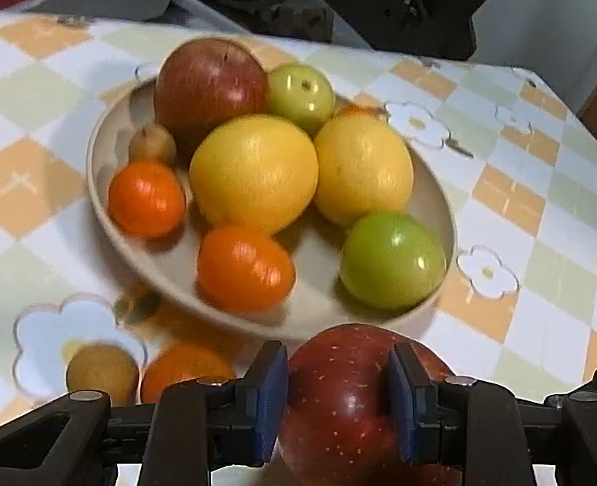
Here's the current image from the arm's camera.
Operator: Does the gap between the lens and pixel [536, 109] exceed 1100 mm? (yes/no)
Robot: No
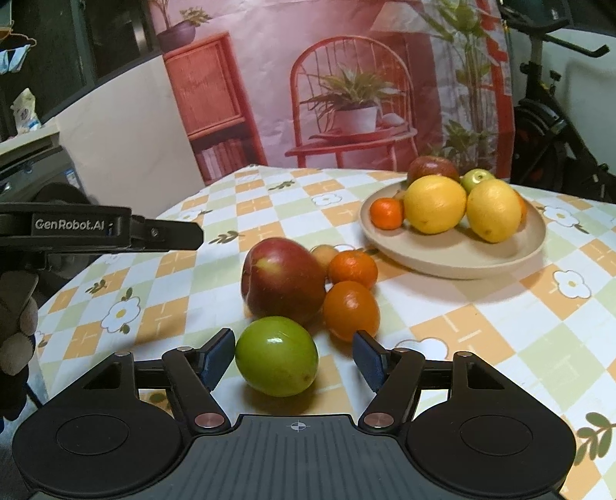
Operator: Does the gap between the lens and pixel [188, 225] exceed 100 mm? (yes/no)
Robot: Yes
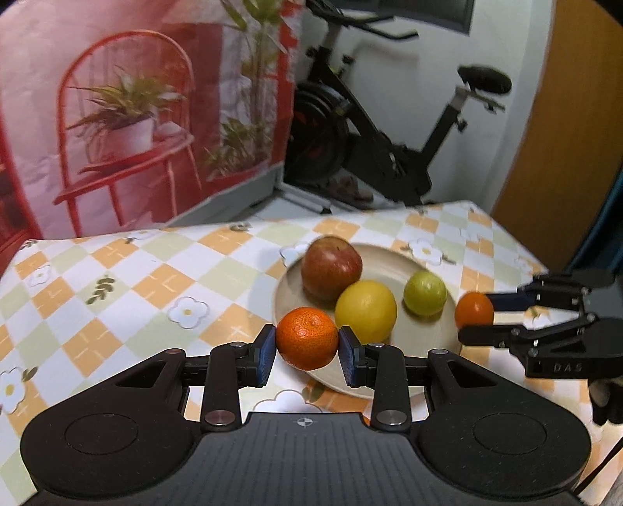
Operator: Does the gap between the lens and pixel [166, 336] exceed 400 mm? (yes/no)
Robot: No
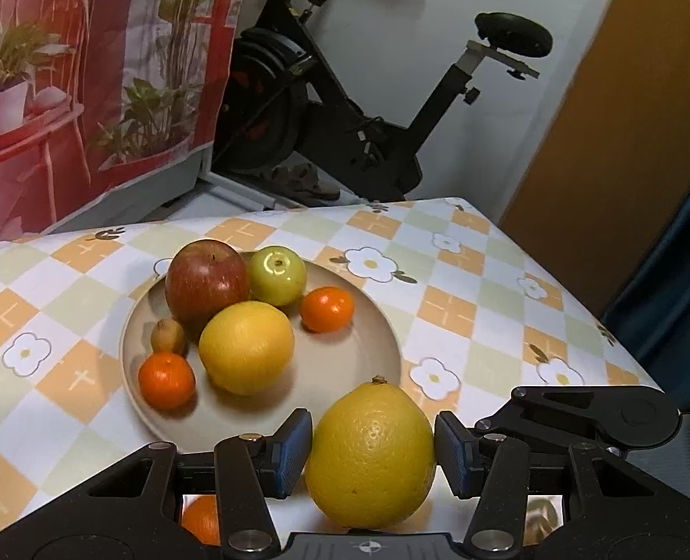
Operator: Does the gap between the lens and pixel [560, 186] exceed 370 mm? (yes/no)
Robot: Yes
